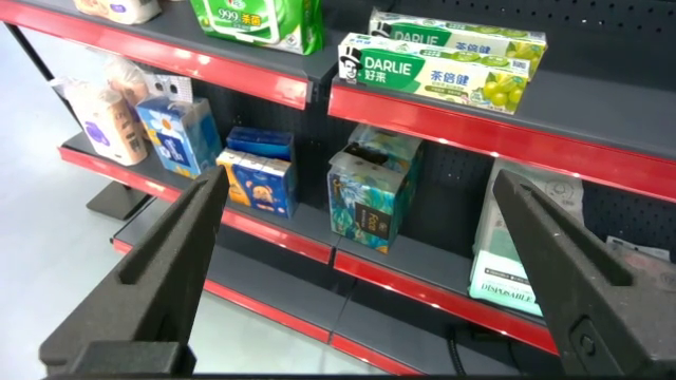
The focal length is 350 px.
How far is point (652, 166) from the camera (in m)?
0.341
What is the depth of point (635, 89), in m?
0.413
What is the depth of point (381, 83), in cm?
41.2
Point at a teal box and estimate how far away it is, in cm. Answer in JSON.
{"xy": [180, 122], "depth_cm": 67.0}
